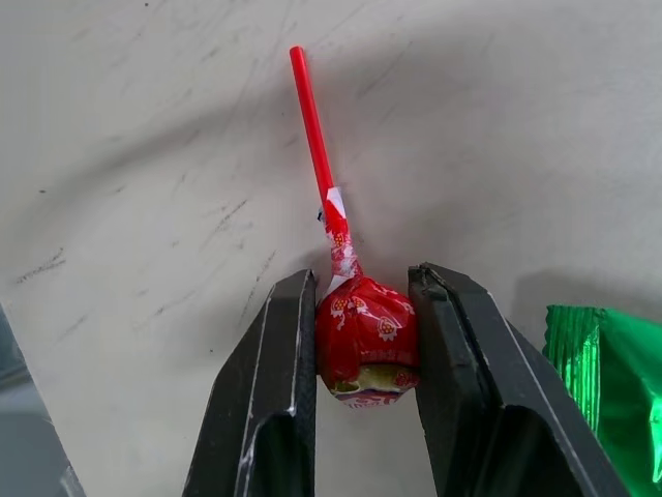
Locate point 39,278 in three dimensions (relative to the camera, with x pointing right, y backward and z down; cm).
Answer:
(-8.4, -11.7, 0.9)

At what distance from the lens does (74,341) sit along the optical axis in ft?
0.38

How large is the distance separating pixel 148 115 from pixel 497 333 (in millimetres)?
106

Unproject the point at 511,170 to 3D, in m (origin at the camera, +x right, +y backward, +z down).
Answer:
(0.045, -0.099, -0.019)

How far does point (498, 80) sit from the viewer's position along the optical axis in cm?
10.0

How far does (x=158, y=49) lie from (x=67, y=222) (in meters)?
0.06

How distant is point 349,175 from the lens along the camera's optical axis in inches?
4.12

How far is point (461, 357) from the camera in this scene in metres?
0.06

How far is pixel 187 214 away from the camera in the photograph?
11.3cm

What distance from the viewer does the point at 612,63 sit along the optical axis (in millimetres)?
96

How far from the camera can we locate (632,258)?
0.308 ft

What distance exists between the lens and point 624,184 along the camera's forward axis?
95mm

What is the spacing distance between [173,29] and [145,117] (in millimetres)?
26

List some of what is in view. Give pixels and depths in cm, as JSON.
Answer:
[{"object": "red lollipop", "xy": [365, 332], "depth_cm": 8.1}]
